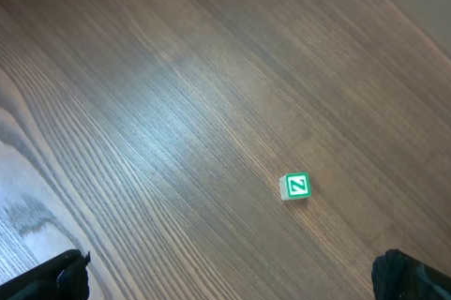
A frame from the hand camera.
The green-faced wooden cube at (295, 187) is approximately 36mm in width.
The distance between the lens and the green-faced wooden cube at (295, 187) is 382mm.
